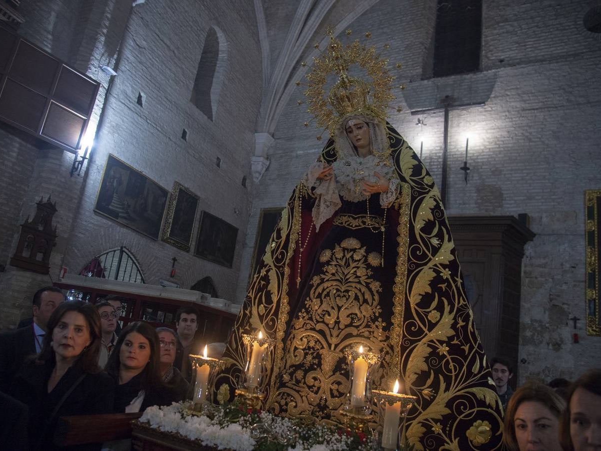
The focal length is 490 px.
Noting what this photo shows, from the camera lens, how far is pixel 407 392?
2663mm

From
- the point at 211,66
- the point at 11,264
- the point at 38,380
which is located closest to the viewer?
the point at 38,380

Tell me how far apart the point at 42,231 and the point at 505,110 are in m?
9.81

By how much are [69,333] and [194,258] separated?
374 inches

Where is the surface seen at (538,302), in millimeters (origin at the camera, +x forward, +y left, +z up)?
(9666, -4617, -1492)

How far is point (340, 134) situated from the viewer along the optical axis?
12.4ft

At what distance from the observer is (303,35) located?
45.9 ft

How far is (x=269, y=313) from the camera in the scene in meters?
3.23

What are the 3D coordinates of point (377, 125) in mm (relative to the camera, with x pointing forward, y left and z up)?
(3669, -571, 747)

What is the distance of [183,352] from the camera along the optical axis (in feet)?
14.4

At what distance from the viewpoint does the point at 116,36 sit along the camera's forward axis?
9413mm

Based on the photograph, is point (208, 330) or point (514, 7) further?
point (514, 7)

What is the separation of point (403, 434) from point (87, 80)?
8.26 metres

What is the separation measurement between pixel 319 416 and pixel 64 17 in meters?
8.94

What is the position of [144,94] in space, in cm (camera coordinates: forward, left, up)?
(1043, 335, 280)

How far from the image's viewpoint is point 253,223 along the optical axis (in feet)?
46.0

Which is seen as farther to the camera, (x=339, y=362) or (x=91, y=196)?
(x=91, y=196)

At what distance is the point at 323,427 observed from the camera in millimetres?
2311

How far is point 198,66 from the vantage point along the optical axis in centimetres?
1284

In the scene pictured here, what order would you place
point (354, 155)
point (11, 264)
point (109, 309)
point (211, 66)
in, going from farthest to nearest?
point (211, 66) → point (11, 264) → point (109, 309) → point (354, 155)

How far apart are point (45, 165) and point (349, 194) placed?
6799 millimetres

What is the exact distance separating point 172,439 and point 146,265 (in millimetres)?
8731
